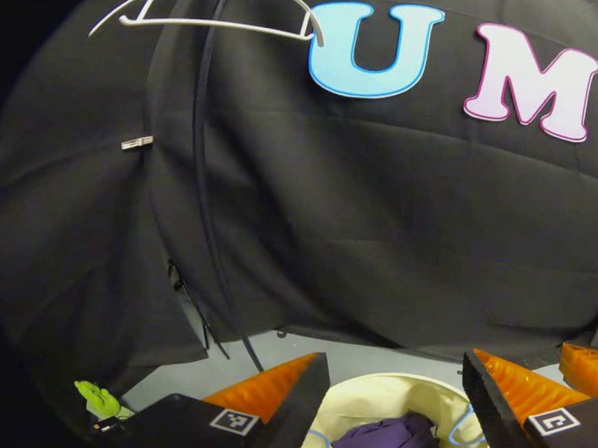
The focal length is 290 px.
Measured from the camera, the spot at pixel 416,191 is 59.3 centimeters away.
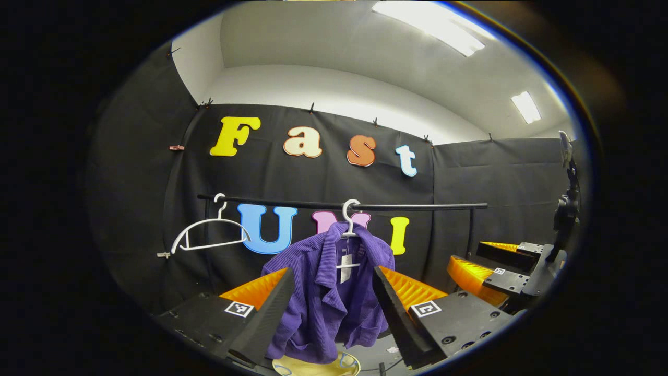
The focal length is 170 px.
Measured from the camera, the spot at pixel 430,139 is 138.0 centimeters away.
